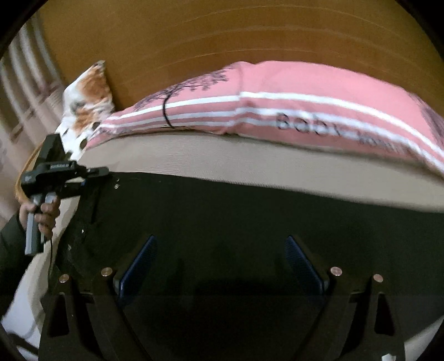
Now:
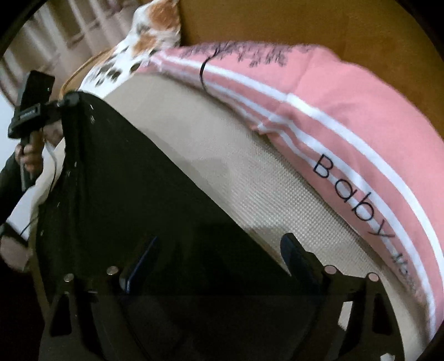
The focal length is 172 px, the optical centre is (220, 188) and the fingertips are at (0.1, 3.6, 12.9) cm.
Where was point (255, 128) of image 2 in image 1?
[224, 129]
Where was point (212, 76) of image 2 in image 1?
[176, 110]
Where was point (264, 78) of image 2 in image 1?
[218, 92]
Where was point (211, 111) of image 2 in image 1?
[181, 139]
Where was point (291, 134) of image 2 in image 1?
[253, 115]
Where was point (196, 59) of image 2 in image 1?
[153, 104]
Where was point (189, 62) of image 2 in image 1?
[147, 110]
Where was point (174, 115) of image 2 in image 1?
[152, 155]
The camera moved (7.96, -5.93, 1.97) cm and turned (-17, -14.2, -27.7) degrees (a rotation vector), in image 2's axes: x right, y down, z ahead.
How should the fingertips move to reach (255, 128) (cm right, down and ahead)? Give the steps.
In image 1: (224, 129)
Lens distortion: small
With the camera's turn undone = (224, 129) rotated by (17, 14.2, 27.7) degrees = (319, 82)
Shift in x = 319 − 255 = 64 px
Pixels from centre = 319 − 220 = 99 px
Depth = (focal length × move right − pixels from centre × move ahead) / shift = (172 × 7.96 − 99 × 1.97) / 64 = (1369.12 − 195.03) / 64 = 1174.09 / 64 = 18.3 cm
Right of the camera ≈ 4.0 cm
Down from the camera ≈ -6.9 cm
From the fingertips = (right, down, depth) − fingertips = (4.0, -6.9, 18.3) − (0.1, 3.6, 12.9) = (3.9, -10.5, 5.4) cm
Is that point where the fingertips would close? no
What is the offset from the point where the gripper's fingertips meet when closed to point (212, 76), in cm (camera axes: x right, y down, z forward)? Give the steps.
In image 1: (176, 110)
Lens distortion: large, but it mostly cancels out here
With the camera's turn undone = (176, 110) rotated by (17, 14.2, 27.7) degrees = (277, 35)
Shift in x = 277 − 212 = 65 px
Pixels from centre = 277 − 220 = 57 px
Depth = (focal length × move right − pixels from centre × move ahead) / shift = (172 × 7.96 − 57 × 1.97) / 65 = (1369.12 − 112.29) / 65 = 1256.83 / 65 = 19.3 cm
Right of the camera ≈ -1.0 cm
Down from the camera ≈ -14.9 cm
From the fingertips = (right, down, depth) − fingertips = (-1.0, -14.9, 19.3) − (0.1, 3.6, 12.9) = (-1.1, -18.5, 6.4) cm
Is that point where the fingertips would close? no
